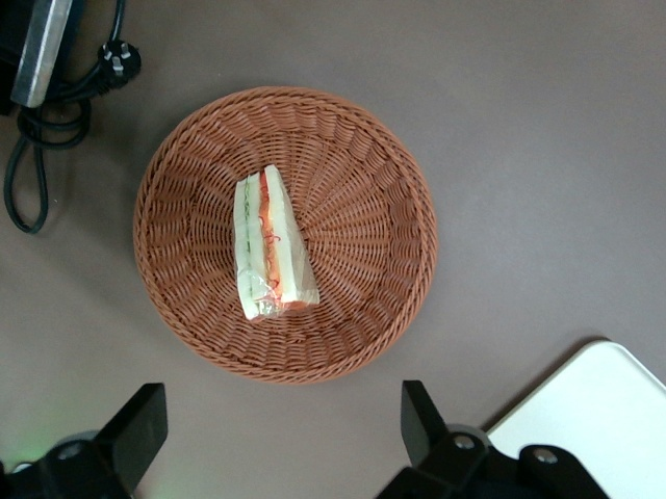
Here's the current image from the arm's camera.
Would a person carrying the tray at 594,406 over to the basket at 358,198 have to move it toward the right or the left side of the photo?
left
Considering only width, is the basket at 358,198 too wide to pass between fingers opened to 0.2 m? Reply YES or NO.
YES.
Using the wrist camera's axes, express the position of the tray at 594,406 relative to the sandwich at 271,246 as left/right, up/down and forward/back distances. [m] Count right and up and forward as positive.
(0.364, -0.189, 0.135)
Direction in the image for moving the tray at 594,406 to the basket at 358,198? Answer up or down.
up
